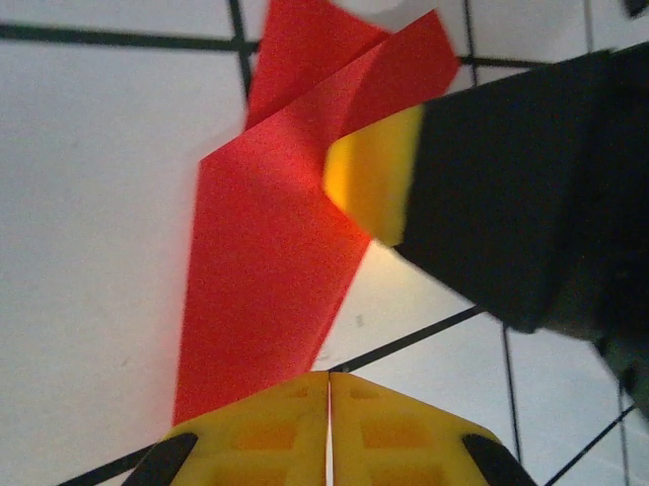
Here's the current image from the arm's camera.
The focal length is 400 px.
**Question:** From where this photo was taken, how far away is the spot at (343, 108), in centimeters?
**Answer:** About 12.8 centimeters from the camera.

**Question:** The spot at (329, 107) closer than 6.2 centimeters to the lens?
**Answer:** no

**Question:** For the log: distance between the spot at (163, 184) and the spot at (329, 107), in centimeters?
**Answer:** Around 5.6 centimeters.

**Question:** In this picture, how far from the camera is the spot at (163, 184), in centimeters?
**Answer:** Approximately 10.0 centimeters.

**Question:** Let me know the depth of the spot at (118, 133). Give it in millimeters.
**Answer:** 95 millimeters from the camera.

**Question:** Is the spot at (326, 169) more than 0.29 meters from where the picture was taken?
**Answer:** no

